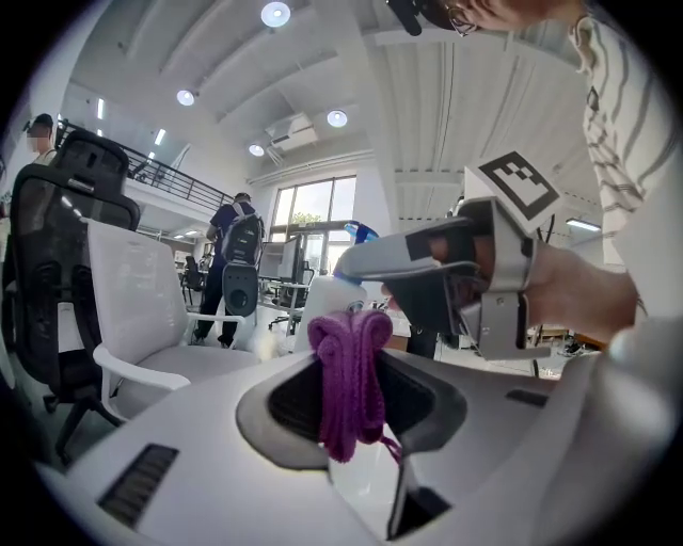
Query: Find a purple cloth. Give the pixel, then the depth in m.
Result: (349,367), 0.08 m
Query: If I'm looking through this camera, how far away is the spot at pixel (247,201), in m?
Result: Somewhere near 1.38 m.
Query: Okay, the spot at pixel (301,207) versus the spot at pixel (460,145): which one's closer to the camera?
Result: The spot at pixel (460,145) is nearer the lens.
